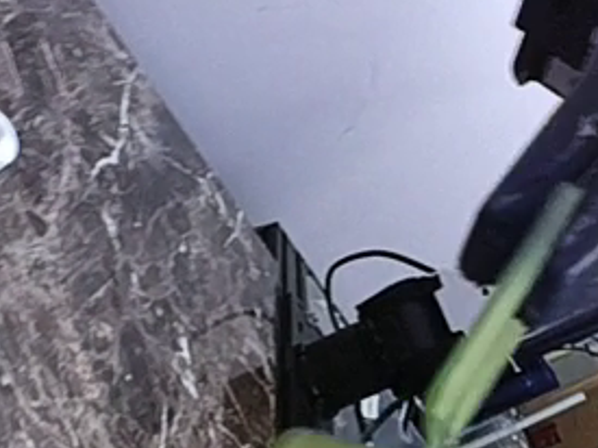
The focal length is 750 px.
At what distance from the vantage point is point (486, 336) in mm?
95

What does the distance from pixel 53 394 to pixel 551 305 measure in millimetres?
275

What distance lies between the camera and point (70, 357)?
0.348 m

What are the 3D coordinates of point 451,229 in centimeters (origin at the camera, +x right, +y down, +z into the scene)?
(16.9, 0.5, 81.8)

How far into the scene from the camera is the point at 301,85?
2.384 feet

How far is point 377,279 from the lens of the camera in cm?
84.4

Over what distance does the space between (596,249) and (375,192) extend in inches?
27.41

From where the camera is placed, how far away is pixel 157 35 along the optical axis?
69.4 centimetres

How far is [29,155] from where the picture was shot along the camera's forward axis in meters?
0.399

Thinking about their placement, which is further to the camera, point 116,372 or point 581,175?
point 116,372

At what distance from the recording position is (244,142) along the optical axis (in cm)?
75.5

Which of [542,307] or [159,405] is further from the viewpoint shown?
[159,405]

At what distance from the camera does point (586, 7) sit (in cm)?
16.3

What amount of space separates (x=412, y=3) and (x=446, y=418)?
0.645 meters

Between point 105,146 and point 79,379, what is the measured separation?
19.8cm

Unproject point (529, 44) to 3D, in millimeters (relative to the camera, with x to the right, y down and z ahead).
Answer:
(58, -46, 180)

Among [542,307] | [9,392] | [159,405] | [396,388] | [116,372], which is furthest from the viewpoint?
[396,388]

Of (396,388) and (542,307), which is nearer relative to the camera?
(542,307)

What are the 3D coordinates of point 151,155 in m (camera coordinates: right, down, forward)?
(-0.114, -0.053, 0.567)

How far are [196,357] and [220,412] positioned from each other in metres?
0.038

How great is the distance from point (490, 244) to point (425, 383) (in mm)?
471

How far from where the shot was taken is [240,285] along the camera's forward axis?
0.607 meters

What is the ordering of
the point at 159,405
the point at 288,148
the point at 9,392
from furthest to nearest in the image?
the point at 288,148, the point at 159,405, the point at 9,392
